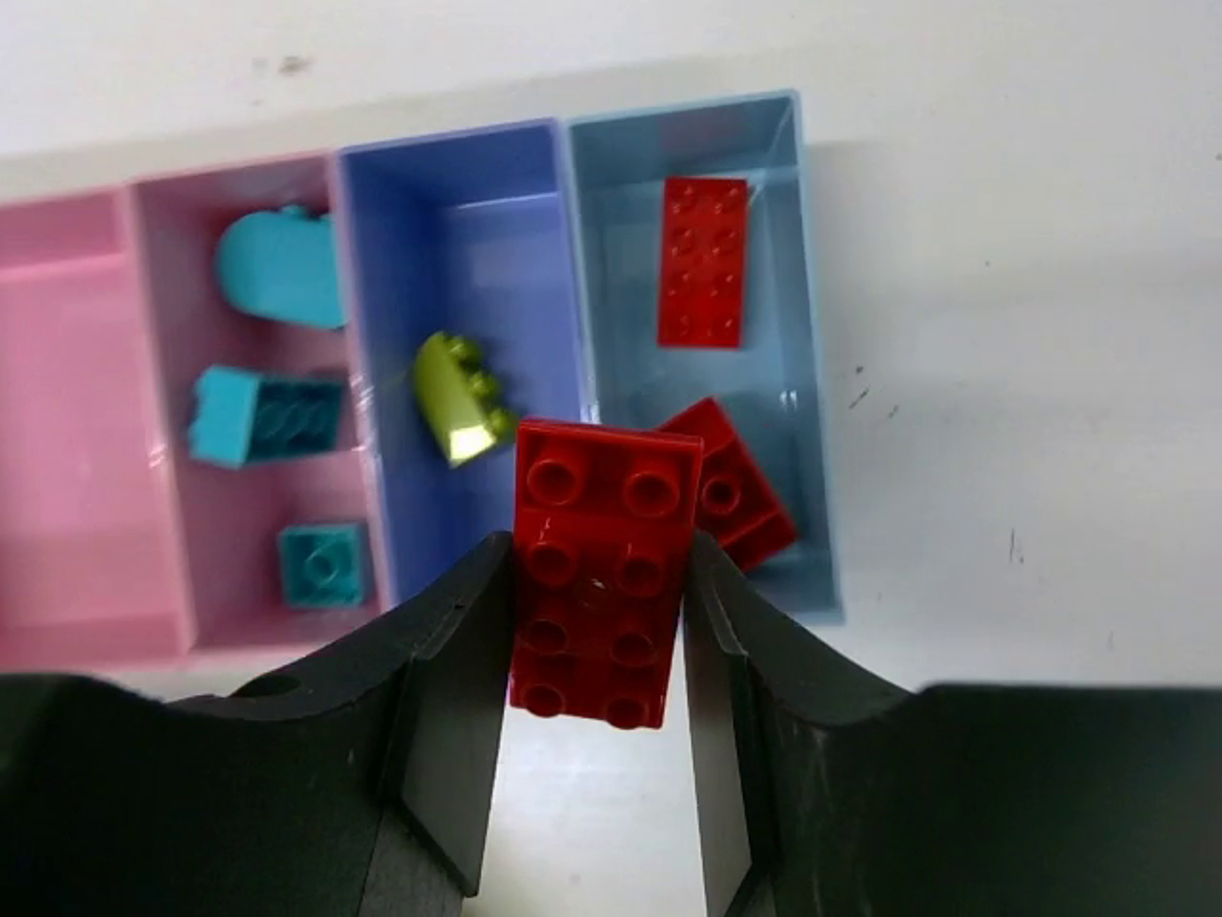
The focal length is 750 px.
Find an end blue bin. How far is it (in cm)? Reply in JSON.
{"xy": [736, 138], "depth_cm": 25.8}
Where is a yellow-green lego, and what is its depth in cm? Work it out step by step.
Position in the image: (464, 411)
Edge pixels: (430, 336), (486, 449)
Apparent size = sqrt((486 - 430)^2 + (449 - 336)^2) = 126 px
Actual size: about 4.7 cm
Distance from the camera = focal length * actual size / apparent size = 750 * 4.7 / 126 = 28.0 cm
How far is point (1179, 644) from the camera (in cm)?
29.8
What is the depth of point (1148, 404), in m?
0.29
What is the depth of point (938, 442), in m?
0.30
